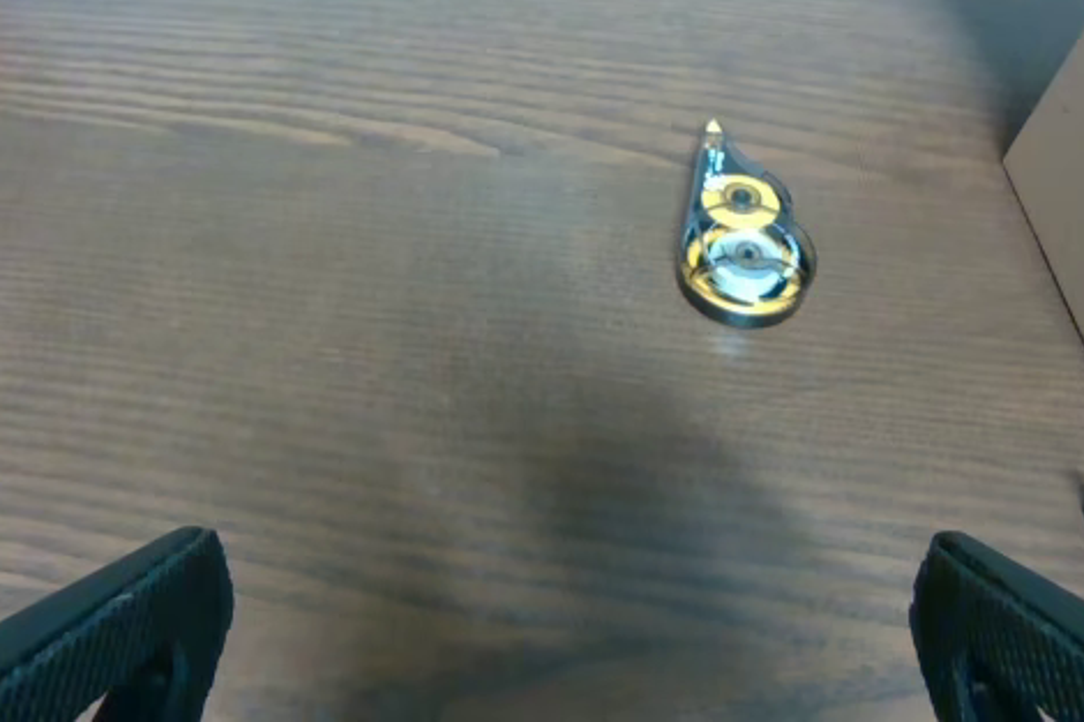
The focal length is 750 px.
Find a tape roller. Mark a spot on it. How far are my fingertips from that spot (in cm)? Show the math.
Where the fingertips would meet: pixel (559, 573), depth: about 9.5 cm
Tape roller: pixel (748, 257), depth: about 25.8 cm
Ahead = object depth - fingertip depth = 25.8 - 9.5 = 16.3 cm
Right of the fingertips: about 6.3 cm
Down from the fingertips: about -5.1 cm
Distance = sqrt(ahead^2 + right^2 + down^2) = sqrt(16.3^2 + 6.3^2 + (-5.1)^2) = 18.2 cm
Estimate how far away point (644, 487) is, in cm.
21.9
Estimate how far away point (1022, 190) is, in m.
0.293
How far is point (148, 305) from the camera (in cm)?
25.3
